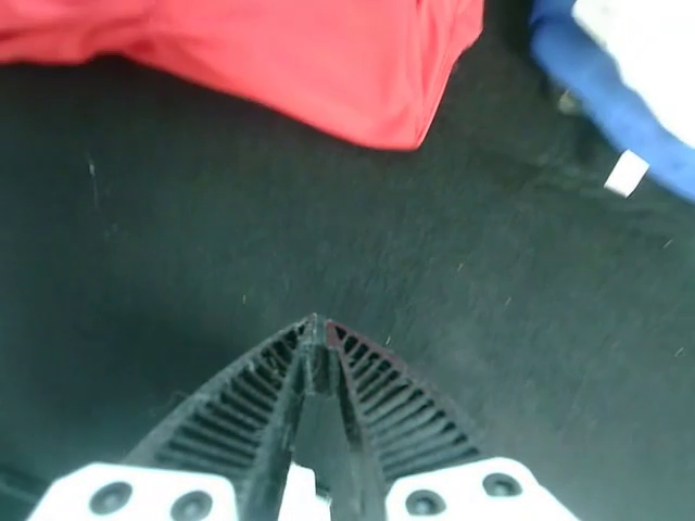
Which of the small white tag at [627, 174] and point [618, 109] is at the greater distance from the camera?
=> The small white tag at [627, 174] is the farther one.
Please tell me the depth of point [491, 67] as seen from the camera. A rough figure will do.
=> I'd say 27 cm.
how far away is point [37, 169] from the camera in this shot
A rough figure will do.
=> Somewhere near 25 cm.
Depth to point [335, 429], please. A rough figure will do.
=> Estimated at 27 cm.
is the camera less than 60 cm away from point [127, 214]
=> yep
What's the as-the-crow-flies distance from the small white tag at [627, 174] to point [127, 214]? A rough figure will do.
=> The distance is about 27 cm.
